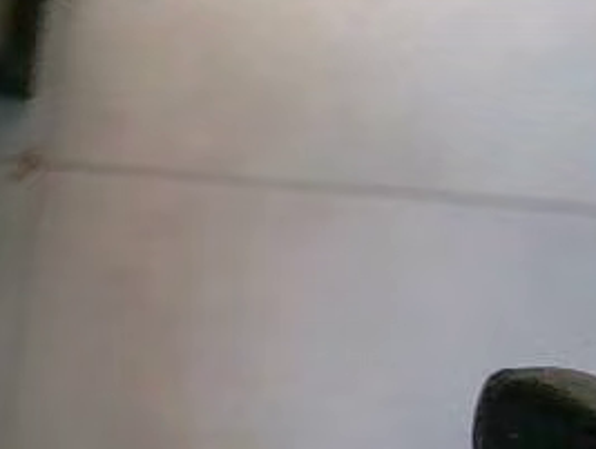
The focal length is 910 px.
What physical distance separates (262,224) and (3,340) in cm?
20.5

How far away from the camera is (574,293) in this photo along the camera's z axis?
24.40 inches

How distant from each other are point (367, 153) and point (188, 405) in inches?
8.58

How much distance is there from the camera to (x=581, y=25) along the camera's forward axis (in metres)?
0.68

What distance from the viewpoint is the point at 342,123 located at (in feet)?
2.18

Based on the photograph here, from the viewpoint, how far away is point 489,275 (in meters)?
0.63

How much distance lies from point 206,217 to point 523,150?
0.727 feet

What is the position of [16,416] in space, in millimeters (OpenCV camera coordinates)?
(-198, 135, 607)

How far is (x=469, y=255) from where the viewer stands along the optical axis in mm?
635

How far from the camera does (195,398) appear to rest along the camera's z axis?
605 millimetres

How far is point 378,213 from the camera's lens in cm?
64.4

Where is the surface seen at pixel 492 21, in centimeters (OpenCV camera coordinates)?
(13.3, -14.1, 68.2)

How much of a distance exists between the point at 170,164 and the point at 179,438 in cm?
19.9

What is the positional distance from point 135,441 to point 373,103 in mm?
292

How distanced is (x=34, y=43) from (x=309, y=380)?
12.68 inches

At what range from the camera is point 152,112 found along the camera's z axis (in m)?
0.67

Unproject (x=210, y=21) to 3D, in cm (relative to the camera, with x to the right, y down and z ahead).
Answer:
(-6.6, -14.9, 68.6)

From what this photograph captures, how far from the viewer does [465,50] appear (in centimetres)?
67.7
